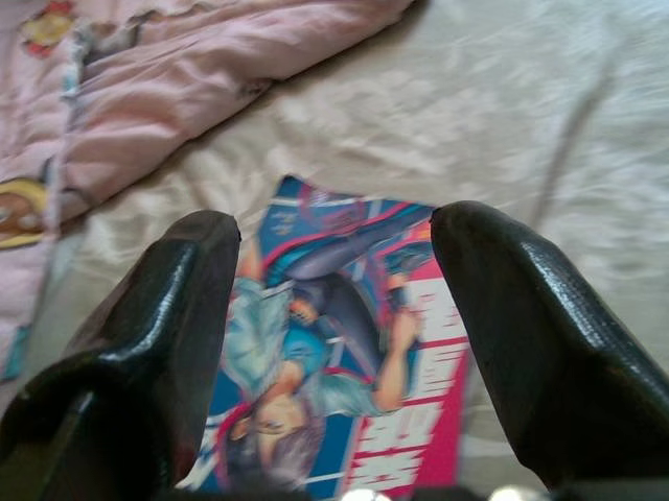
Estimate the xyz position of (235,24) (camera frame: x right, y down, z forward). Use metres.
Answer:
(-0.098, -0.225, 0.423)

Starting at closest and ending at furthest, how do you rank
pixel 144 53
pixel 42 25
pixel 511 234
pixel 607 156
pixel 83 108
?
pixel 511 234
pixel 607 156
pixel 83 108
pixel 144 53
pixel 42 25

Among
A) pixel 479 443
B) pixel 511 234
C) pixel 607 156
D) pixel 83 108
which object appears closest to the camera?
pixel 511 234

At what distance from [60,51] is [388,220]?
376 mm

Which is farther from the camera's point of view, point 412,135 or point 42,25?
point 42,25

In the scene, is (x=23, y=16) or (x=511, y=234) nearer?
(x=511, y=234)

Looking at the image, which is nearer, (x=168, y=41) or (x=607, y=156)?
(x=607, y=156)

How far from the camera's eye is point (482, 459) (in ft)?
0.671

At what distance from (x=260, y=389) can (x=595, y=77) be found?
1.286ft

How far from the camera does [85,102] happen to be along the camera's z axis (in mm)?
380

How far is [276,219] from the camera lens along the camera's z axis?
29.3cm

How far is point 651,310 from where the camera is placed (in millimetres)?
239

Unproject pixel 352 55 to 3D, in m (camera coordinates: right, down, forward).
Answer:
(0.022, -0.206, 0.452)

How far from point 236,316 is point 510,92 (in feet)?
1.033

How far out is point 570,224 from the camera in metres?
0.282

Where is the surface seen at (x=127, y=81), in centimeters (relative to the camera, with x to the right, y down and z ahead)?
(-19.6, -15.7, 39.7)

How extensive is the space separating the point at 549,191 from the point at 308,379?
0.218 metres

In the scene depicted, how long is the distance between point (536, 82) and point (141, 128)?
0.358 metres

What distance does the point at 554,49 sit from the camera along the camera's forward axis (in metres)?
0.413

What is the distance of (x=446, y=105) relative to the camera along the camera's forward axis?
38.0 centimetres

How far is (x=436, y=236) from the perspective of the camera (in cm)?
10.5

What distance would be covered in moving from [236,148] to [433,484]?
30.3 centimetres

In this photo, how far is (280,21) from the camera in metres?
0.420
